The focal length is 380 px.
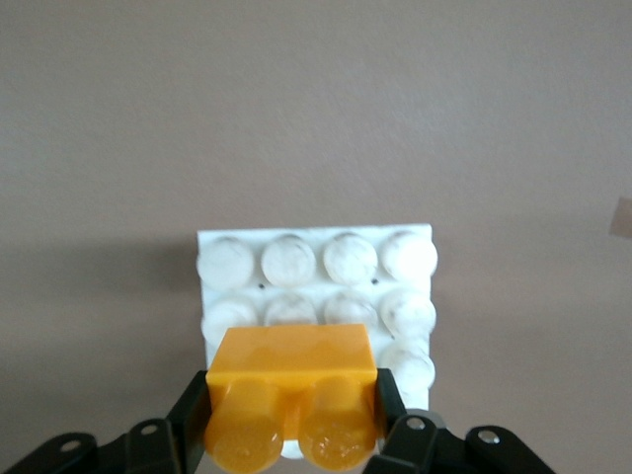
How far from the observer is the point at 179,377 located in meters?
0.221

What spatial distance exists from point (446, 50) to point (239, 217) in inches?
5.69

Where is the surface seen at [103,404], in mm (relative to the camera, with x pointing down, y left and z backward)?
(94, 125, -219)

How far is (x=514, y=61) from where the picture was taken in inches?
8.23

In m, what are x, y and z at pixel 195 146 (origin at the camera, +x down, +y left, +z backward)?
(-0.050, 0.066, -0.203)

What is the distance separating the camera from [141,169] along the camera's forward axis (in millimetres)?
203

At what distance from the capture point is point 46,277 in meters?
0.207

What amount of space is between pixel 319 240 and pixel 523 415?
0.562 feet

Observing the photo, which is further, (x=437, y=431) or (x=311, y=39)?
(x=311, y=39)

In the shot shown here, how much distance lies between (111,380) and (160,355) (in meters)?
0.032

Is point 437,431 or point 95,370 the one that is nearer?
point 437,431

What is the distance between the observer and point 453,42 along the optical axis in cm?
20.5

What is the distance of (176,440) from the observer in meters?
0.116

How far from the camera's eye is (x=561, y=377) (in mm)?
237

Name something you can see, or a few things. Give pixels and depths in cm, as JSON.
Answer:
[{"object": "yellow block", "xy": [294, 368], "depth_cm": 14.2}]

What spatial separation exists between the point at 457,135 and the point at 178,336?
7.62 inches

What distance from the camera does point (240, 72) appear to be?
0.656ft

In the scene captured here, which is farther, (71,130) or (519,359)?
(519,359)
